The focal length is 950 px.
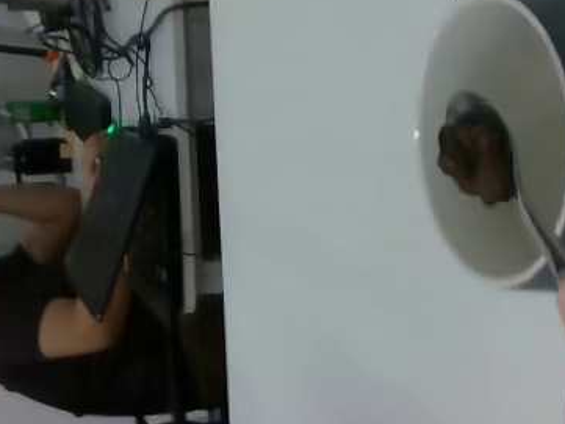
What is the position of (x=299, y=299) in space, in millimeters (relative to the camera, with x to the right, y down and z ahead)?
(12, 59, 642)

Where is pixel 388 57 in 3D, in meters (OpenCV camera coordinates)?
(0.054, -0.079, 0.481)

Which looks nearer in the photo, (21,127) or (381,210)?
(381,210)

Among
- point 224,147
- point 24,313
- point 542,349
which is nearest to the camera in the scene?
point 542,349

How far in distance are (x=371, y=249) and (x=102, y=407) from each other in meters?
1.40

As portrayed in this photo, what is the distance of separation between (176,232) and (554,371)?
2.907 ft

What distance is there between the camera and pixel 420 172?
281 mm

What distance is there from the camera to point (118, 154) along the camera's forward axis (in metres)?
1.36

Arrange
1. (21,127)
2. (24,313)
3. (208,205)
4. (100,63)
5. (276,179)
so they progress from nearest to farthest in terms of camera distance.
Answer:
(276,179) < (208,205) < (100,63) < (24,313) < (21,127)

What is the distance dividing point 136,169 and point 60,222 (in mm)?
831

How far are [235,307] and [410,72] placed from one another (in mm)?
376

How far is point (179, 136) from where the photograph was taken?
1218 mm

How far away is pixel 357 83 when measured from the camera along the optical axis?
20.50 inches

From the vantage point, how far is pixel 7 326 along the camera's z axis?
1.80 meters

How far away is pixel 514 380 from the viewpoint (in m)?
0.40

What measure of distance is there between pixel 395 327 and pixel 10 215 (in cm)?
166.8

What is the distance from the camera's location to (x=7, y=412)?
2.31 m

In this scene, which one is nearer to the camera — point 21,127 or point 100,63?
point 100,63

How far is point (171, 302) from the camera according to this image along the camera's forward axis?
4.043 ft

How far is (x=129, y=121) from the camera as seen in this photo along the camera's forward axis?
1.49m

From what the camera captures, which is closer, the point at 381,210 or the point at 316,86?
the point at 381,210

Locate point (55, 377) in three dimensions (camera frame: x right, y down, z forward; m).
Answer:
(-0.421, 0.308, 1.792)

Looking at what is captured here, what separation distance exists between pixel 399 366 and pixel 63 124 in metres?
1.69
